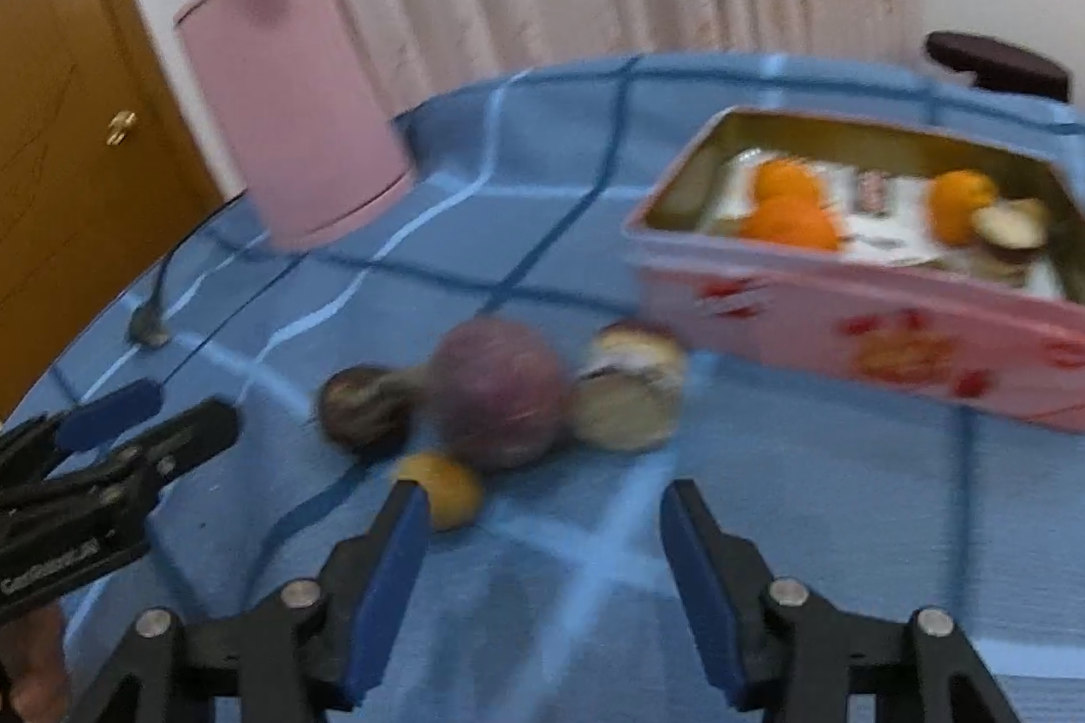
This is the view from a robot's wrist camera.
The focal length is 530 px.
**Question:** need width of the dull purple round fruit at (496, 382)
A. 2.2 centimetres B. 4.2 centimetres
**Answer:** B.

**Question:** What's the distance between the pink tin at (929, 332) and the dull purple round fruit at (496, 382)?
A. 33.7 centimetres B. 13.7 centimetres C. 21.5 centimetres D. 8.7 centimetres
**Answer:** B.

